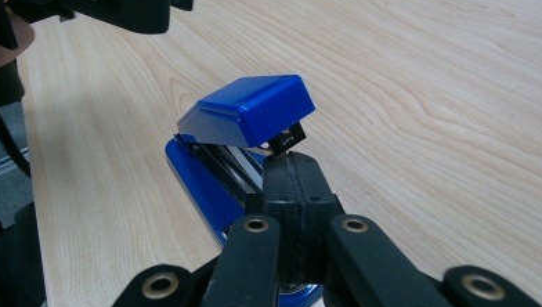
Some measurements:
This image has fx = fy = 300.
Prompt: Which is at less depth: the spot at pixel (463, 64) or the spot at pixel (476, 133)?
Response: spot at pixel (476, 133)

Prompt: Distance from camera to the spot at pixel (125, 168) minus distance to the spot at pixel (473, 250): what is it in centimeters? Just the number.
Response: 6.2

Prompt: Along the viewing direction, how far away is the spot at pixel (385, 141) in centimeters? Just the number.
Response: 19.5

Prompt: Which is closer to the camera if you compare the spot at pixel (40, 148) and the spot at pixel (75, 53)?
Response: spot at pixel (40, 148)

